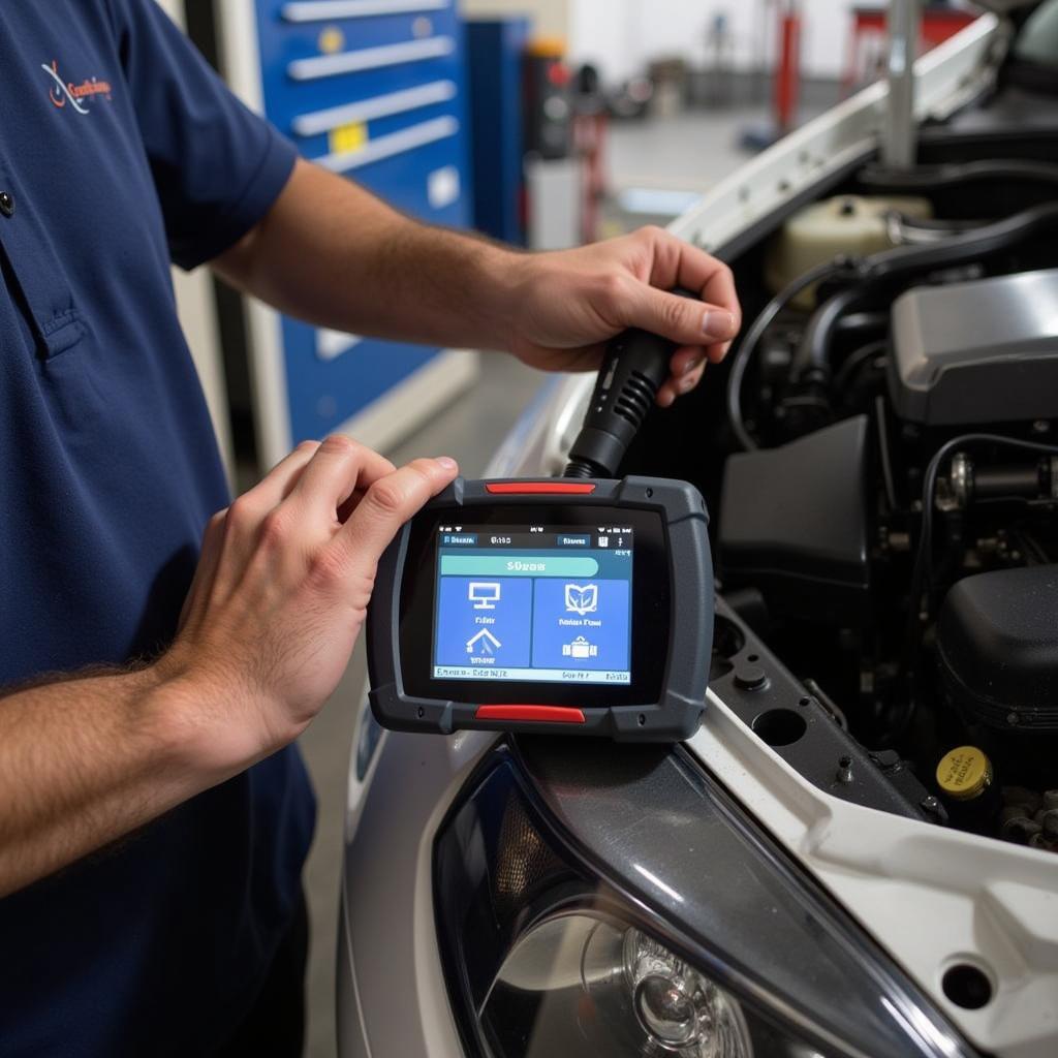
Is the blue screen display nearer than 70 in to the camera or not?
=> Yes.
Checking: how far is the air intake box seen at (800, 525) from the diagnostic scanner seen at (555, 589)?
=> Just about 8.8 in.
Compute the norm of the vector from the spot at (50, 201) to the blue screen display seen at (533, 604).
=> Looks like 15.6 in.
Hey, which is nearer the camera, the spot at (1023, 889) or the air intake box seen at (800, 525)?
=> The spot at (1023, 889) is nearer the lens.
If I drew a straight line from the spot at (66, 655) to the spot at (1023, 889), how long would it be?
=> Looks like 22.3 in.
The spot at (778, 581) — depth?
=> 42.4 in or so.
What's the distance to the diagnostic scanner seen at (555, 589) from the camera position?
=> 36.7 in, roughly.
Estimate how far from the lens the spot at (50, 201) is.
=> Roughly 40.1 in from the viewpoint.
